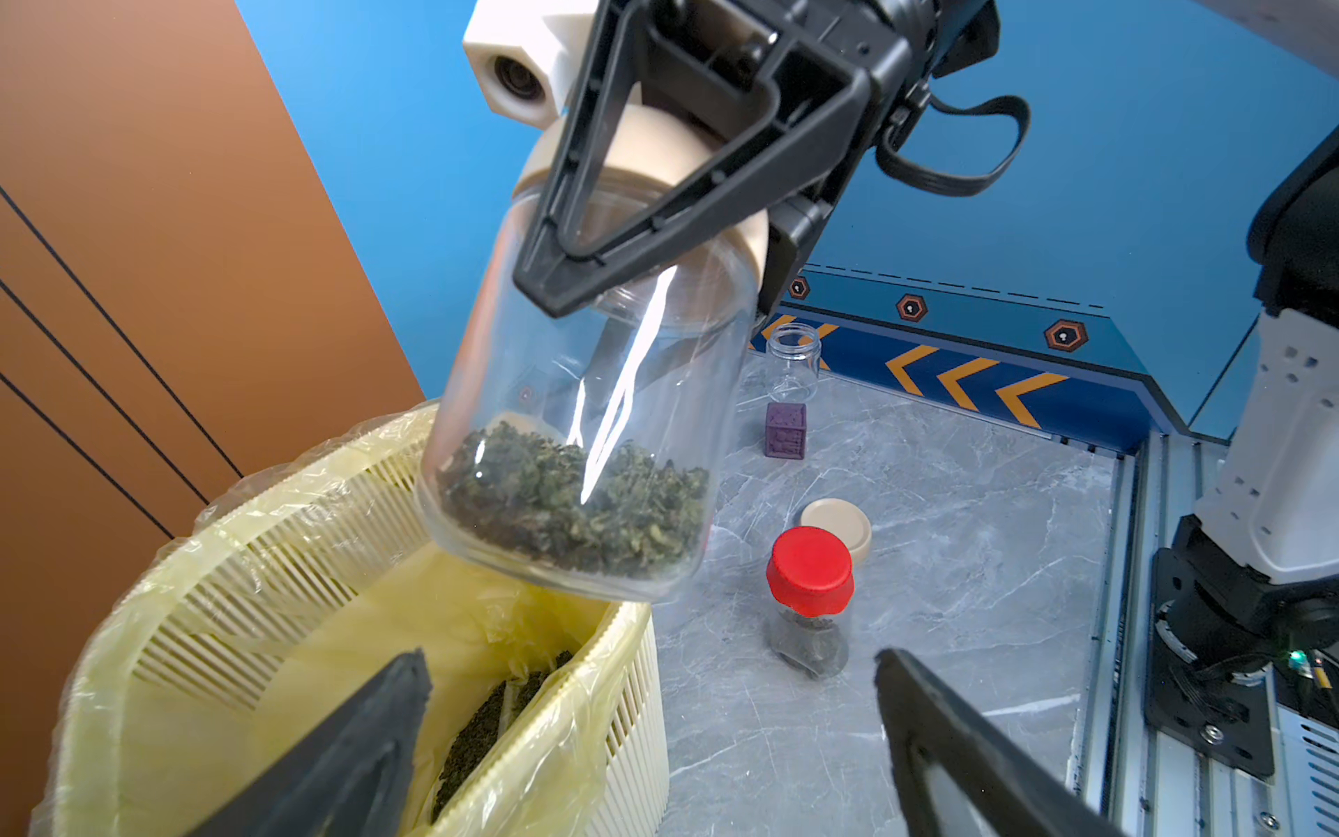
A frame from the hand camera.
> What's the camera's distance to the cream slatted bin?
[a] 457 millimeters [b] 302 millimeters [c] 693 millimeters [d] 1050 millimeters
b
> What's the camera's distance to the jar seen at [811, 579]?
[a] 378 millimeters [b] 189 millimeters [c] 1511 millimeters [d] 756 millimeters
a
> What's the camera's distance to the beige lid seen at [657, 149]?
[a] 62 millimeters [b] 111 millimeters
b
> How long is the jar seen at [811, 579] in actual size?
[a] 60 millimeters [b] 132 millimeters [c] 287 millimeters [d] 624 millimeters
b
